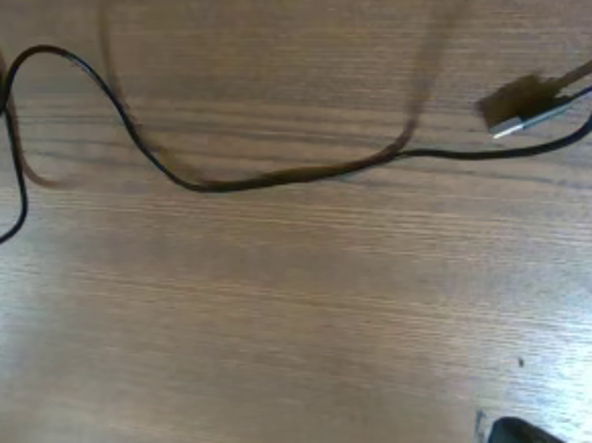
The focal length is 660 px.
The point at (x=287, y=271) sits 35.3 cm from the camera.
The distance between the camera and the point at (x=139, y=281) comes out to 36.6 cm.
In the real scene, the point at (x=57, y=246) and the point at (x=312, y=169) are separated by 15.3 cm, point to point.
The vector from the point at (x=139, y=281) to the point at (x=35, y=332) has a length of 8.3 cm.
A straight line from the point at (x=302, y=318) to the point at (x=302, y=163) would be 8.6 cm long.
From the viewpoint of this photo, the point at (x=302, y=318) is 36.2 cm away.
The distance from the camera to the point at (x=57, y=246) is 36.5 cm.
